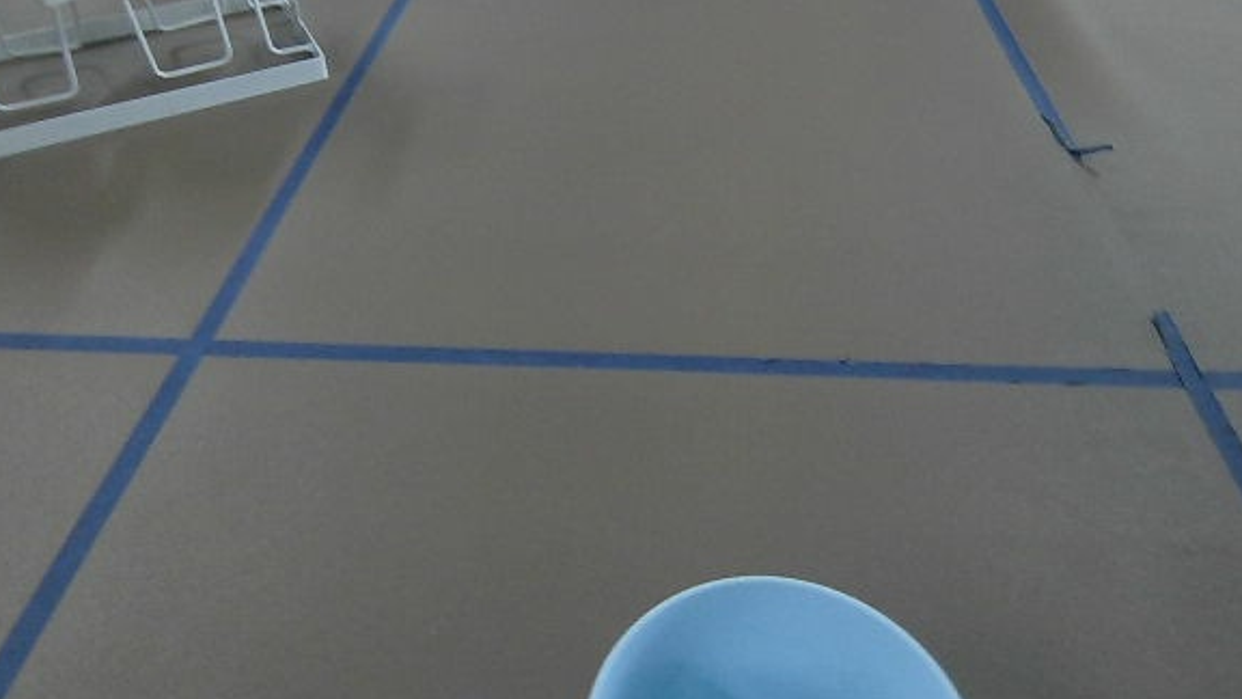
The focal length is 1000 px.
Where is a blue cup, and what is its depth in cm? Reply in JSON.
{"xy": [751, 682], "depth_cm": 23.4}
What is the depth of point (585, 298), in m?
0.438
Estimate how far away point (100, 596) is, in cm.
32.2
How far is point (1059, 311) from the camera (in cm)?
42.6
